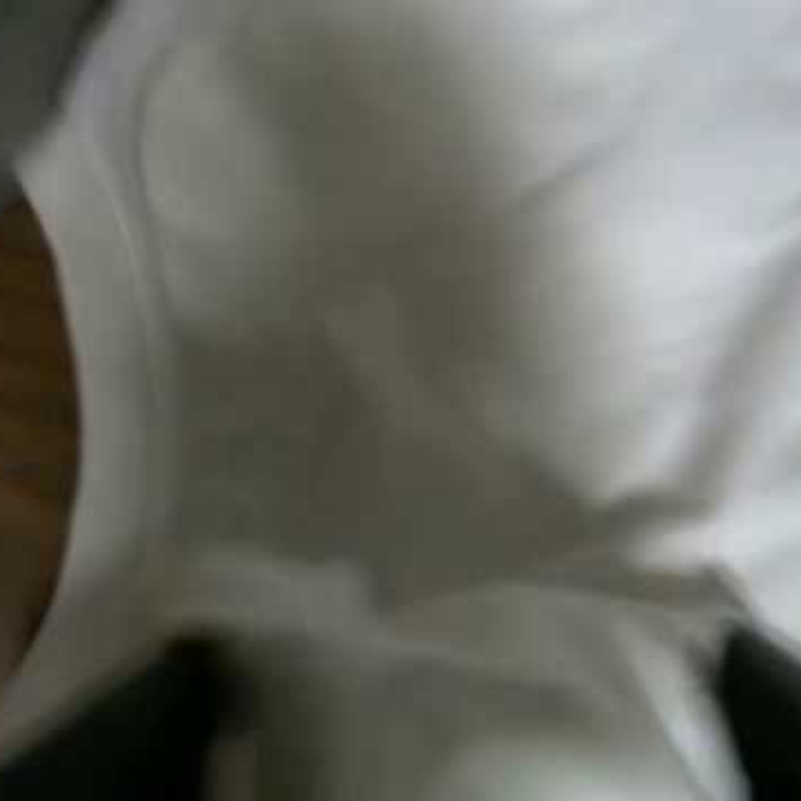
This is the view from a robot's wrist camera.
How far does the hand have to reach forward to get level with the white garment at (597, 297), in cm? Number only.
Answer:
12.3
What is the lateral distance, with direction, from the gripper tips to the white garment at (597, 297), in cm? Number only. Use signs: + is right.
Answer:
+3.5
